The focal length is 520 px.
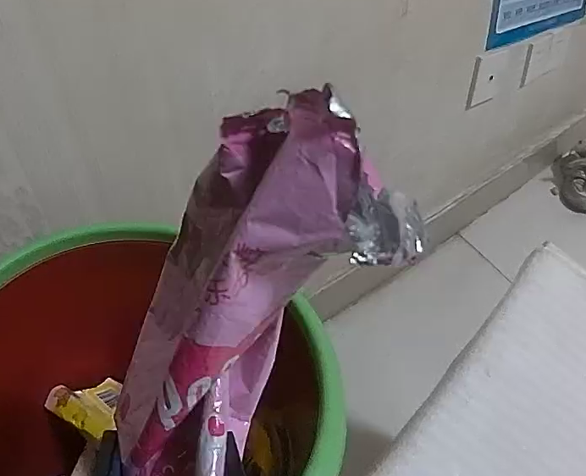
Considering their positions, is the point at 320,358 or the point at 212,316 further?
the point at 320,358

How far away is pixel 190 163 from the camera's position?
477 mm

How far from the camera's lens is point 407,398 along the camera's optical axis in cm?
76.7

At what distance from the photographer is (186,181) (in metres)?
0.487

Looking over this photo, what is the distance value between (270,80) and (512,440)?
14.37 inches

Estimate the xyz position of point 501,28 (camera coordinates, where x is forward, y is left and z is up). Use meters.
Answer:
(0.690, -0.324, 0.315)

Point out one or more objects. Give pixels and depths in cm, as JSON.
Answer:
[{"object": "tall pink snack bag", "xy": [246, 277], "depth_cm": 9.8}, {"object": "bin", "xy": [318, 336], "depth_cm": 27.2}, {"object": "white foam slab", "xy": [585, 472], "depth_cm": 25.2}]

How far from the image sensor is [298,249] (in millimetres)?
98

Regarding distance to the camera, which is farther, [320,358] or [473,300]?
[473,300]

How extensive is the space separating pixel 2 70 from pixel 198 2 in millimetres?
159

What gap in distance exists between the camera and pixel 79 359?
0.372m

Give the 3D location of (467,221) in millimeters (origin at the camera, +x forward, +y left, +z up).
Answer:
(994, -347, 41)

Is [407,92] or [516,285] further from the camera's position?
[407,92]

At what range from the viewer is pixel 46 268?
311 millimetres

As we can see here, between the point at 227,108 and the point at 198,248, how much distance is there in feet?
1.260

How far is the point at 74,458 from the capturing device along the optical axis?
0.387 meters

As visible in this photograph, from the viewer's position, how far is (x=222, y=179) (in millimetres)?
104

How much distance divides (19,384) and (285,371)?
198mm
